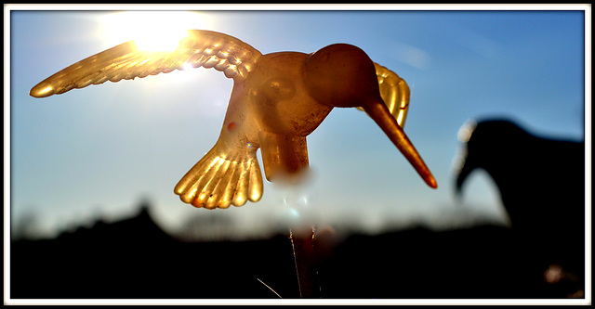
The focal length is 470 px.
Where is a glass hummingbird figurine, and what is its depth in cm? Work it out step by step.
Location: (258, 105)
Endpoints: (33, 88), (403, 119)
Size in the image = sqrt((403 - 33)^2 + (119 - 88)^2) = 371 px
Real size: about 11.0 cm
Distance from the camera = focal length * real size / size in the image = 470 * 11.0 / 371 = 13.9 cm
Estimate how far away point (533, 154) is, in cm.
16.4
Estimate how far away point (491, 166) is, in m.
0.168
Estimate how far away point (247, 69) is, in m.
0.144
